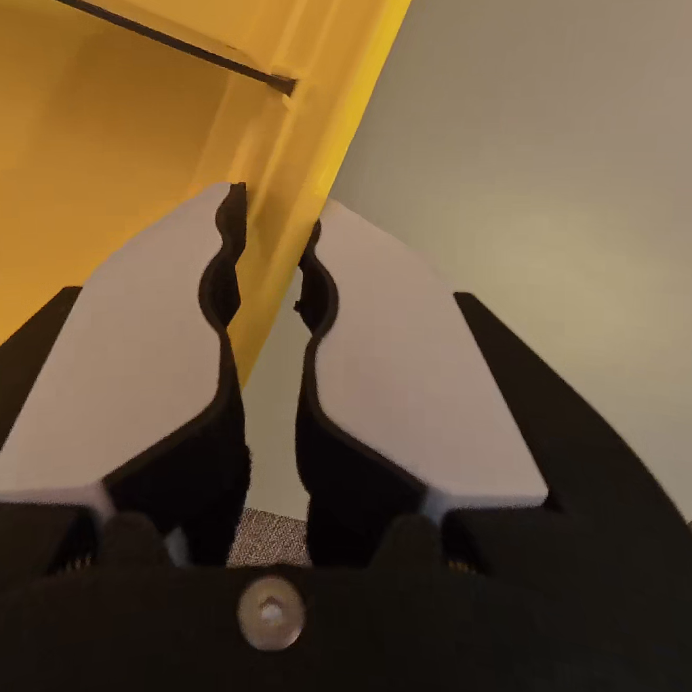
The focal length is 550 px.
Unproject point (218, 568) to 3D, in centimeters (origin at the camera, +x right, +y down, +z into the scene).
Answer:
(-1.3, 2.1, 5.7)

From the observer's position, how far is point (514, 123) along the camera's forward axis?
0.219 m

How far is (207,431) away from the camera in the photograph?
71 millimetres

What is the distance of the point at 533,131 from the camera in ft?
0.732

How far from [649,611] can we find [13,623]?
6.0 cm

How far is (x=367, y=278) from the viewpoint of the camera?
97mm

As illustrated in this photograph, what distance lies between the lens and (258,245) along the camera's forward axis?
128 mm

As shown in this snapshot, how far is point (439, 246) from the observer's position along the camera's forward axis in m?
0.238

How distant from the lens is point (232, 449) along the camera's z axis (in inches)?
3.18

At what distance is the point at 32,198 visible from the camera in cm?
18.1

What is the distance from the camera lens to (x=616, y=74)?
0.220 meters

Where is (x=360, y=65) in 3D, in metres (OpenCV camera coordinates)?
(0.003, -0.057, 0.102)

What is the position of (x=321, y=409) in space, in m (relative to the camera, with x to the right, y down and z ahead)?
(-0.004, 0.008, 0.076)
